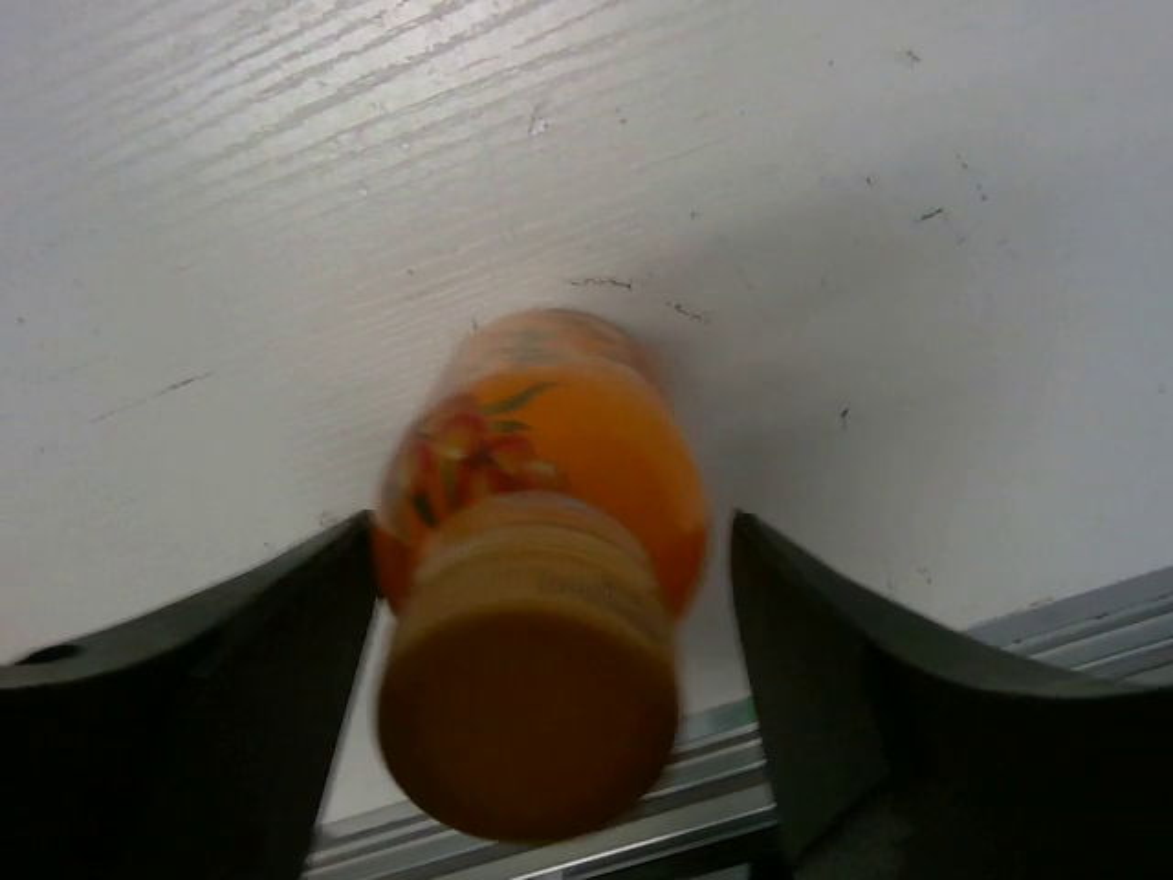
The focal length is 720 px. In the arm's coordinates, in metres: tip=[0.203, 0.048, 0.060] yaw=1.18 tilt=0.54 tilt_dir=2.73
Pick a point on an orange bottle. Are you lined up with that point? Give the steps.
Orange bottle: pixel (541, 532)
Spot straight below the gripper: (556, 530)
Error right in the image ≈ -0.001 m
Error up in the image ≈ 0.026 m
Image right, in the arm's axes = (cos(yaw), sin(yaw)) = (cos(1.18), sin(1.18)) = (0.381, 0.925)
Image up, in the arm's axes = (-sin(yaw), cos(yaw)) = (-0.925, 0.381)
Move = error right × image right + error up × image up = -0.001 × (0.381, 0.925) + 0.026 × (-0.925, 0.381) = (-0.024, 0.009) m
Goal = tip + move = (0.203, 0.048) + (-0.024, 0.009) = (0.179, 0.057) m
Distance to move = √((-0.024)² + 0.009²) = 0.026 m
Lined up (within 0.02 m)? 0.026 ≥ 0.02, so no
